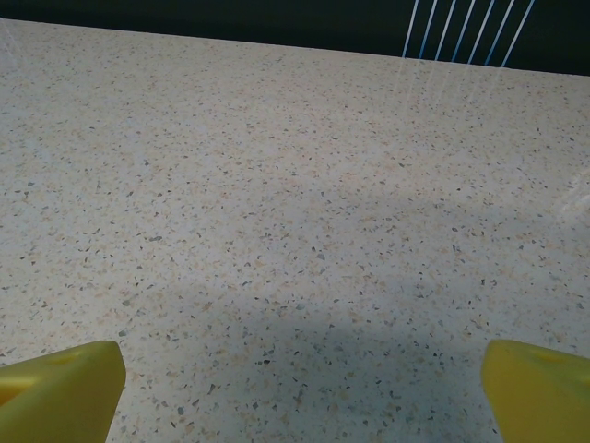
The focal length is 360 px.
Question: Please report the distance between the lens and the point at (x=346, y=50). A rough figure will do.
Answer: 0.42 meters

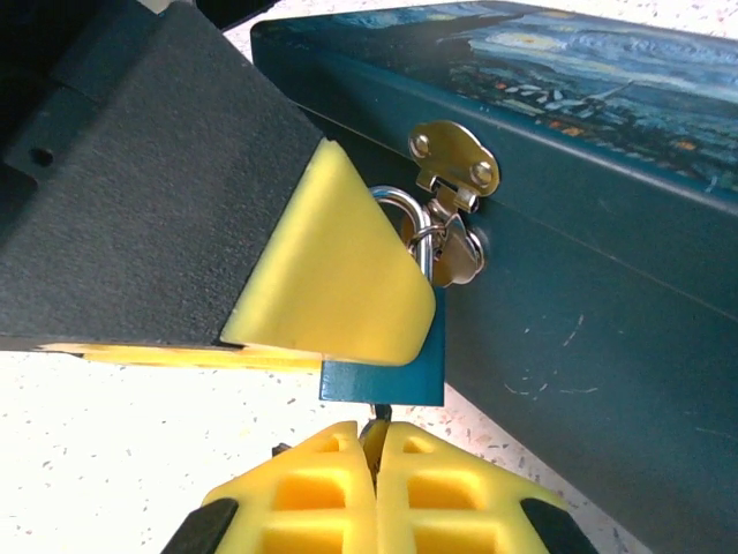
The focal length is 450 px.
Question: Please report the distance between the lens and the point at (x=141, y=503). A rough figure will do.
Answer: 0.19 meters

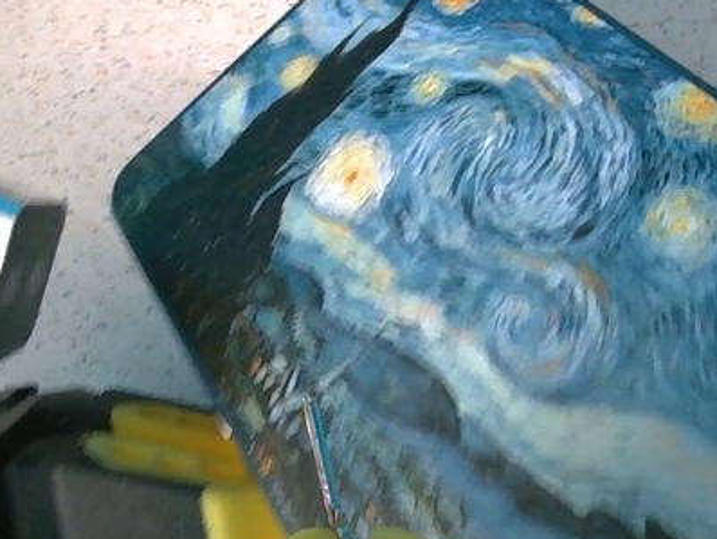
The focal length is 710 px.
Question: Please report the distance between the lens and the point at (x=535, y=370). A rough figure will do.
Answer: 0.14 meters

